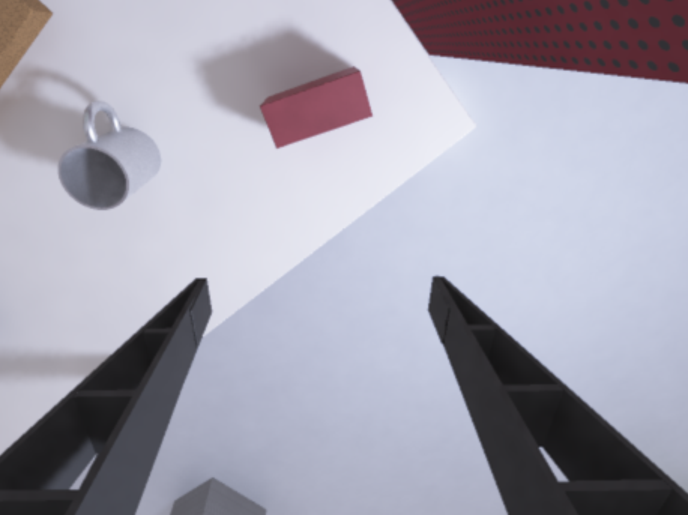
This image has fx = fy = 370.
Q1. Measured only along the gripper's pointing direction, how far away from the fingertips is the mug at (x=99, y=170)?
1) 12.8 inches 2) 19.9 inches
A1. 1

Q2. Where do I need to move, side to side and up and down, to be pointing at the block at (x=316, y=107)?
1) left: 0.1 inches; down: 0.9 inches 2) left: 0.1 inches; up: 0.9 inches
A2. 2

Q3. In image space from the wrist cam, does the gripper go up or down toward the point at (x=137, y=107)?
1) up 2) down
A3. 1

Q4. Find the offset of the point at (x=627, y=36) from the fingertip point, expressed in the gripper frame.
1) left: 10.0 inches; up: 3.4 inches; forward: 9.0 inches 2) left: 10.0 inches; down: 3.4 inches; forward: 9.0 inches 3) right: 10.0 inches; down: 3.4 inches; forward: 9.0 inches 4) right: 10.0 inches; up: 3.4 inches; forward: 9.0 inches
A4. 4

Q5. lateral offset of the mug at (x=99, y=170) from the gripper fingers?
1) left: 10.4 inches 2) right: 10.4 inches
A5. 1

